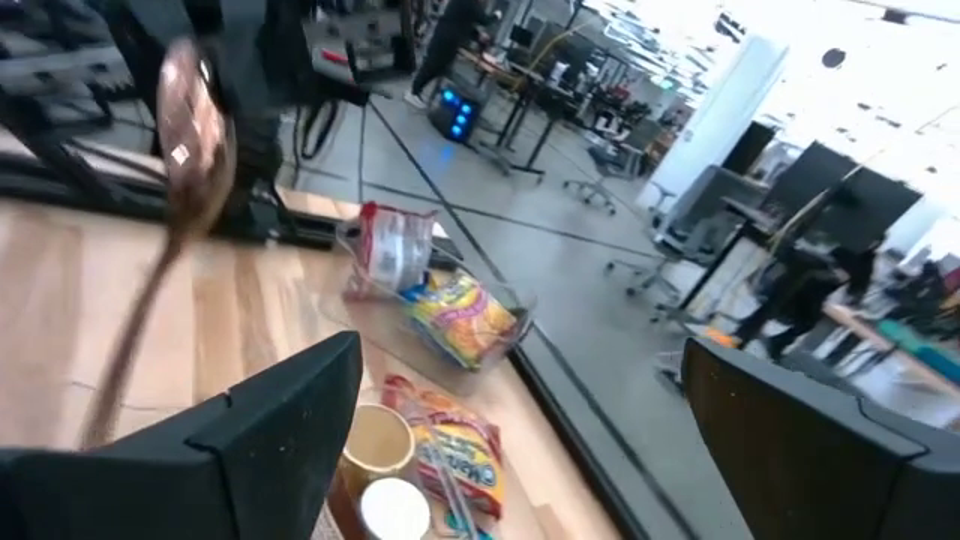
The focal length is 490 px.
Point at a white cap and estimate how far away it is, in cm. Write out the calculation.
Position in the image: (395, 507)
Edge pixels: (360, 509), (429, 509)
Apparent size = 429 - 360 = 69 px
True size ≈ 4.5 cm
Depth = focal length * true size / apparent size = 490 * 4.5 / 69 = 32.0 cm
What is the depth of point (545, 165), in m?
5.61
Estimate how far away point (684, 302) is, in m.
3.67
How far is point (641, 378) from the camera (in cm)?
281.4
